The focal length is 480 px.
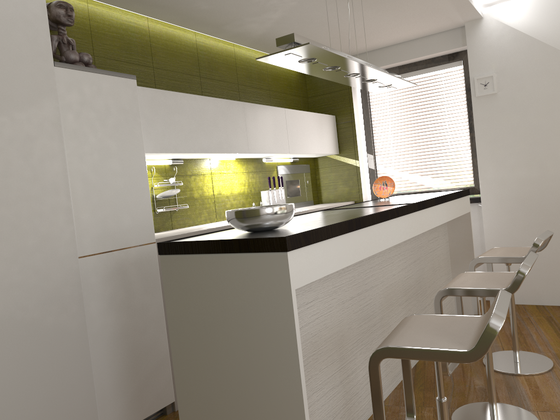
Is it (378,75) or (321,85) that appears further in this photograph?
(321,85)

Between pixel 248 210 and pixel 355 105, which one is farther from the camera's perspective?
pixel 355 105

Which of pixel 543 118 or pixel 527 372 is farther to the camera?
pixel 543 118

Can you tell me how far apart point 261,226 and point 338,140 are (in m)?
3.61

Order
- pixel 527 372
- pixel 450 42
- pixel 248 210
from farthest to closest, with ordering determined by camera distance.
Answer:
pixel 450 42 > pixel 527 372 > pixel 248 210

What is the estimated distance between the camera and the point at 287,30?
4.21 m

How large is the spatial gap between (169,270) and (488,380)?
169cm

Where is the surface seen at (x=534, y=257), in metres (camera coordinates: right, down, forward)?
(1.23, 0.23, 2.35)

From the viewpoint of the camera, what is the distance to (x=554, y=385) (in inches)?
111

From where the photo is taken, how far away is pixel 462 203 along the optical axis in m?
3.94

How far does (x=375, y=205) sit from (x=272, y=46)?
218cm

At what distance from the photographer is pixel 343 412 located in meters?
2.43

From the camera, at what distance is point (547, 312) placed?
4.18m

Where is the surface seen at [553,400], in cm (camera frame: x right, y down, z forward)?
(149, 104, 264)

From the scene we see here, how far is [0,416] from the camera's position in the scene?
2.15 meters

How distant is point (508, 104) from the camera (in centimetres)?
441

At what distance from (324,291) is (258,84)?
301 centimetres

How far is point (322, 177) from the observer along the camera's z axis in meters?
5.63

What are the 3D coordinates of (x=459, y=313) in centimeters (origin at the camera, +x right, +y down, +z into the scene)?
(100, 58, 271)

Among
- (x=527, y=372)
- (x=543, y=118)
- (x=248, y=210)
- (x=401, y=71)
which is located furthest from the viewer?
(x=401, y=71)

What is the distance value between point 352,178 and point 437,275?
1.81m

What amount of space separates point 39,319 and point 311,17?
3.00 metres

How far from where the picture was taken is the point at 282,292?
68.9 inches
